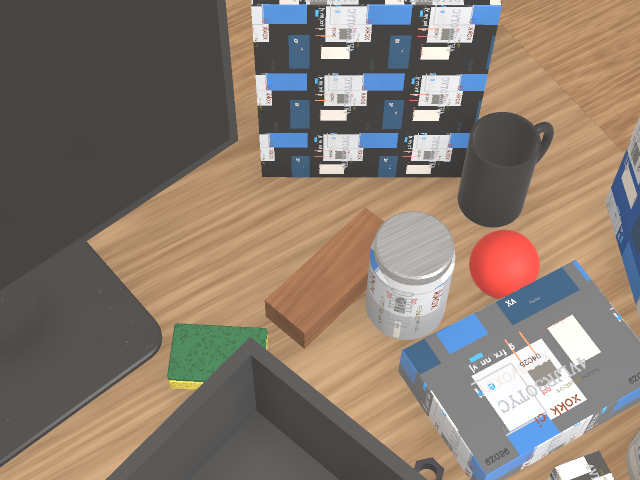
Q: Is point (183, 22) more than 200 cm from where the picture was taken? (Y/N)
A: N
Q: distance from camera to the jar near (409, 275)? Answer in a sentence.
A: The jar near (409, 275) sits about 95.8 cm away.
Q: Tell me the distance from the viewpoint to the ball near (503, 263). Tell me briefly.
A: Around 103.0 cm.
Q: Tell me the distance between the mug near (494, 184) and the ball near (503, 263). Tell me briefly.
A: ~8.1 cm
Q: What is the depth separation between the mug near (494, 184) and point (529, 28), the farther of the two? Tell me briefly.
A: Roughly 114.1 cm.
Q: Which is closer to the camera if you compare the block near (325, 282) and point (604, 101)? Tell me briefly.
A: The block near (325, 282), by the look of it.
